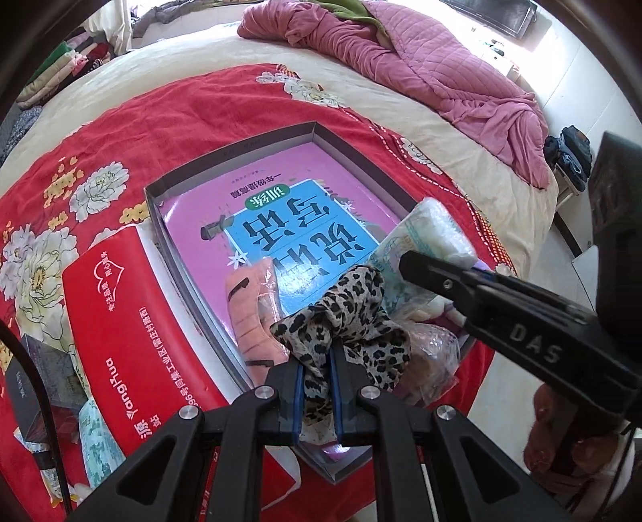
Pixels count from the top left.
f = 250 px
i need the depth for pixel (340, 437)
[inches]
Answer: Roughly 2.5 inches from the viewpoint.
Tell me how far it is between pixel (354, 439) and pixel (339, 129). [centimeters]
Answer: roughly 36.6 centimeters
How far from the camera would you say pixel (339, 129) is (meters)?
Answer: Around 0.311 meters.
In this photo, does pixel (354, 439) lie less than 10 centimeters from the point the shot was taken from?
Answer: Yes.
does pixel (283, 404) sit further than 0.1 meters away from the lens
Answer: No.
